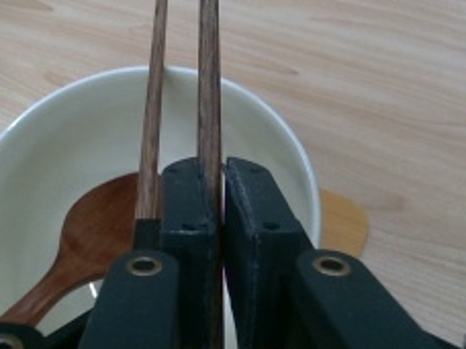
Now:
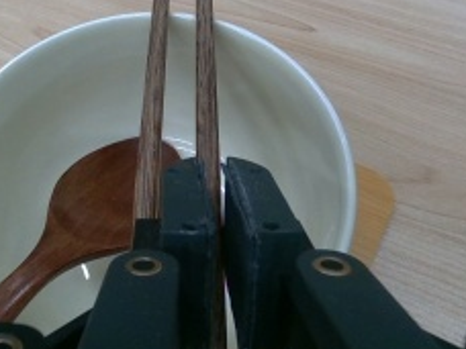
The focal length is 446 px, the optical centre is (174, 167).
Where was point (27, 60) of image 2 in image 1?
[43, 107]
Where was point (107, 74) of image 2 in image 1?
[111, 118]
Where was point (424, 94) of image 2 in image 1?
[395, 130]
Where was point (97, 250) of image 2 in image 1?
[102, 270]
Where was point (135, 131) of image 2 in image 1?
[136, 166]
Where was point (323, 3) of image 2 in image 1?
[305, 48]
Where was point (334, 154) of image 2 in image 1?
[303, 186]
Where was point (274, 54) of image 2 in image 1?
[253, 101]
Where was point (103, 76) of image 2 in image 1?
[108, 119]
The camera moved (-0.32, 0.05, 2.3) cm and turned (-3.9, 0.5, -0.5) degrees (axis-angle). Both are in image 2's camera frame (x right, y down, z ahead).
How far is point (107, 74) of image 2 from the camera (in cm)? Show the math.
Same point in image 1: (111, 118)
Lens distortion: small
With the camera's turn undone = (111, 118) rotated by (3.9, -0.5, 0.5) degrees = (107, 86)
Disparity in y = 86 − 74 = 12 px
Pixels from centre = 86 − 167 = -81 px
Depth = (focal length × move down − pixels from centre × move ahead) ÷ disparity = (446 × 0.05 − (-81) × 2.3) ÷ 12 = (22.3 − (-186.3)) ÷ 12 = 208.6 ÷ 12 = 17.4 cm
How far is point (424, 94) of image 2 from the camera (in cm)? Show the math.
Same point in image 1: (395, 130)
Lens distortion: small
With the camera's turn undone = (395, 130) rotated by (3.9, -0.5, 0.5) degrees = (392, 101)
Disparity in x = 392 − 424 = -32 px
Pixels from centre = 392 − 174 = 218 px
Depth = (focal length × move right − pixels from centre × move ahead) ÷ disparity = (446 × (-0.32) − 218 × 2.3) ÷ (-32) = (-142.72 − 501.4) ÷ (-32) = -644.12 ÷ (-32) = 20.1 cm
